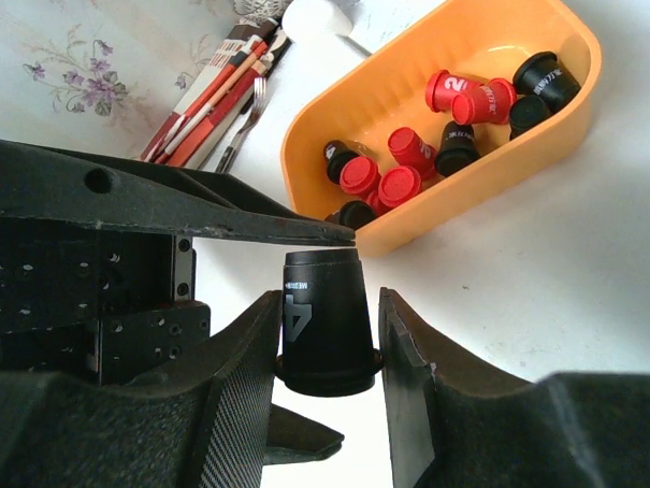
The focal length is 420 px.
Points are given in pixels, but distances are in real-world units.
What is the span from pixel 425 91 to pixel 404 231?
0.13 meters

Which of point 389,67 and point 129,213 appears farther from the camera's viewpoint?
point 389,67

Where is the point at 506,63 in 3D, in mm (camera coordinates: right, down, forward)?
(157, -156, 363)

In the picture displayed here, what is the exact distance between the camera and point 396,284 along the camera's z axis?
352 millimetres

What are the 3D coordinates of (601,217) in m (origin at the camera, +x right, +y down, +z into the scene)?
(0.187, -0.018, 0.281)

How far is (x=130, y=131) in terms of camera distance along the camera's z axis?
691mm

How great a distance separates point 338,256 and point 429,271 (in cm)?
21.9

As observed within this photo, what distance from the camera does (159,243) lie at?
7.21 inches

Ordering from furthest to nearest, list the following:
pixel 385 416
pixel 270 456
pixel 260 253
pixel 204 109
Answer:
pixel 204 109 → pixel 260 253 → pixel 385 416 → pixel 270 456

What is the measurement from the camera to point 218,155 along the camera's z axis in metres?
0.57

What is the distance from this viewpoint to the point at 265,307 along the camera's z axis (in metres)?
0.12

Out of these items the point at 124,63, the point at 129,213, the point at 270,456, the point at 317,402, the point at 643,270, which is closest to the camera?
the point at 129,213

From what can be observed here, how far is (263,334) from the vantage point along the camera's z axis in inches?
4.30

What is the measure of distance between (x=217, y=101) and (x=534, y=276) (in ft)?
1.57

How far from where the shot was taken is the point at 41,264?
0.14 metres

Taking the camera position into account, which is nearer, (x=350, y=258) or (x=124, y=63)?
(x=350, y=258)

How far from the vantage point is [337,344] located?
12.9 cm

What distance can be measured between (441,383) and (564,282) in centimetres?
25.5

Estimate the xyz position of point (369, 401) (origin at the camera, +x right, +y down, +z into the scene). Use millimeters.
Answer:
(35, 123, 327)

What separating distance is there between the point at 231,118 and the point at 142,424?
1.893 ft

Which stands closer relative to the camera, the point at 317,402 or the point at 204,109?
the point at 317,402

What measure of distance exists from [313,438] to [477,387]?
10.4cm

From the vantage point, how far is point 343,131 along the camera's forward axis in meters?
0.42
